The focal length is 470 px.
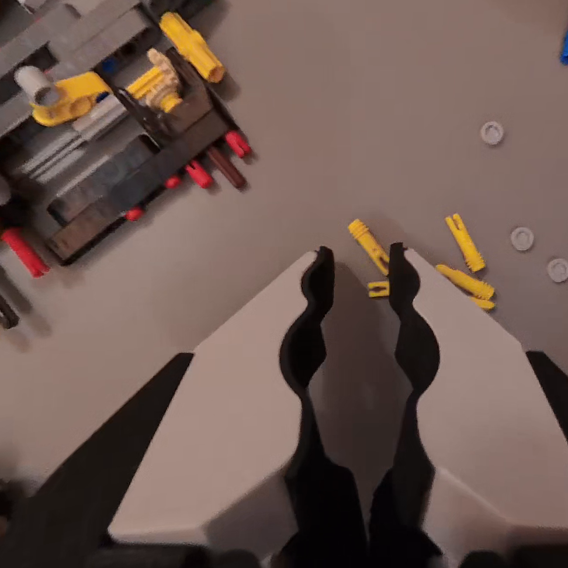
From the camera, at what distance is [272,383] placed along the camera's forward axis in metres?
0.089

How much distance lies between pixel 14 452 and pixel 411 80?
179 millimetres

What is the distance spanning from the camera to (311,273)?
0.123m

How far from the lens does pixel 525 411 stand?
0.246 feet

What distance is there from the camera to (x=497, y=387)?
81 millimetres

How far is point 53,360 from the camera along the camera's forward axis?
0.547 feet

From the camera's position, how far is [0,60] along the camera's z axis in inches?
6.69

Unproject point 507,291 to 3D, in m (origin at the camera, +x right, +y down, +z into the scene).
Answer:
(0.078, 0.003, 0.150)

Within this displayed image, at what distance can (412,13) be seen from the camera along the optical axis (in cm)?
16.3

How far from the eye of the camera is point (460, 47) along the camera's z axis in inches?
6.30

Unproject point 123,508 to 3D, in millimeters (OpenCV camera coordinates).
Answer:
(-22, 32, 70)

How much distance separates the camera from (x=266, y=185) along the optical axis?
164mm

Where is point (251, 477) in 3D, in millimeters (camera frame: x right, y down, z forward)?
(-4, 29, 71)
